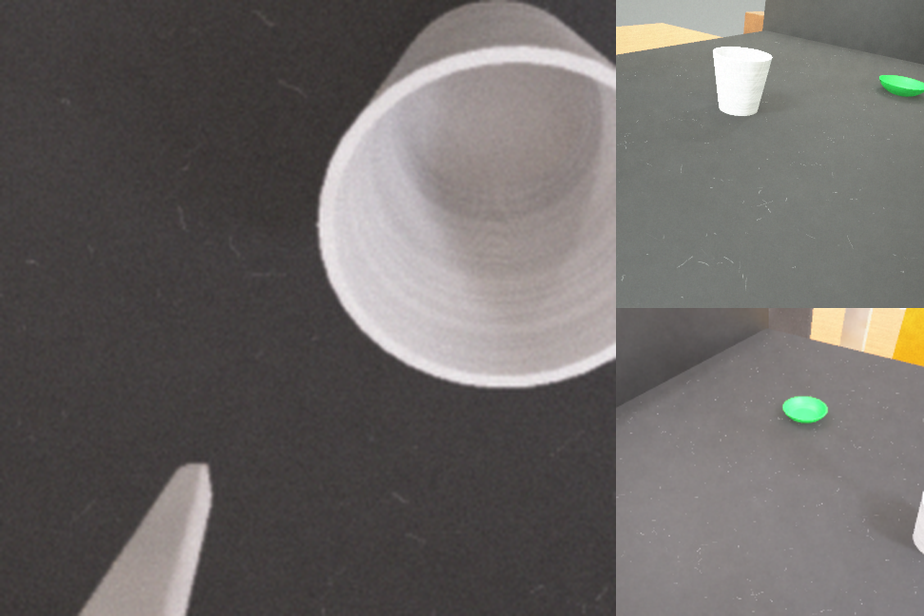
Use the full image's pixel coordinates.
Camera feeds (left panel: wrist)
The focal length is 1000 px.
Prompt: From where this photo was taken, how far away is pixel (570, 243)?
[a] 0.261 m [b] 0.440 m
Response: [a]

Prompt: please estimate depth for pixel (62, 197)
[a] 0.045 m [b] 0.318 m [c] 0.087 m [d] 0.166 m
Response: [b]

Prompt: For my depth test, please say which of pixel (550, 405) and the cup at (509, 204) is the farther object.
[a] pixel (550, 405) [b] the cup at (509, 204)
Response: [a]

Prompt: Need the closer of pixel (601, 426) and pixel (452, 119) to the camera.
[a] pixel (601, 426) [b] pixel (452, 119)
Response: [b]

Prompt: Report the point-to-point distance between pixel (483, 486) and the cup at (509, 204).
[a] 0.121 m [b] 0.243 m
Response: [a]

